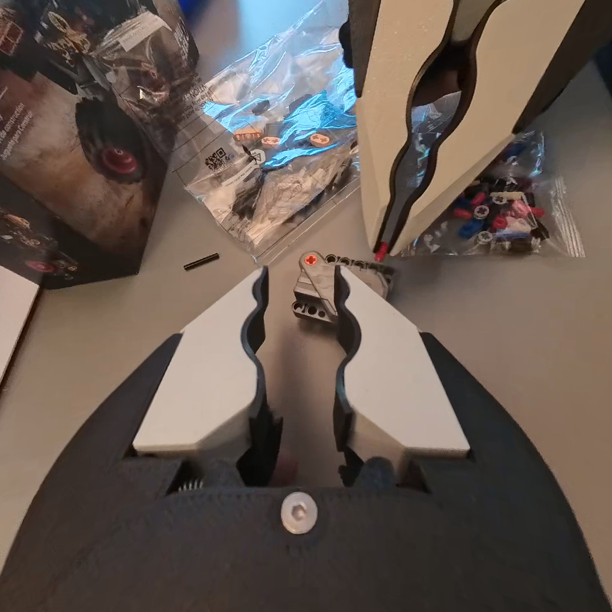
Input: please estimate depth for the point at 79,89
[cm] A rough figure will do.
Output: It's about 16 cm away.
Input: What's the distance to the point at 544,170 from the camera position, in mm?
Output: Depth: 188 mm.
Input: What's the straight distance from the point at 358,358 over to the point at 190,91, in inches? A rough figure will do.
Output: roughly 8 in
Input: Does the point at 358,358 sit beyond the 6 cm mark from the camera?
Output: Yes.
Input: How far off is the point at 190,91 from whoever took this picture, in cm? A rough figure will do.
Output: Roughly 19 cm from the viewpoint.
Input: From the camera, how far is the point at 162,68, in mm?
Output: Estimated at 176 mm.
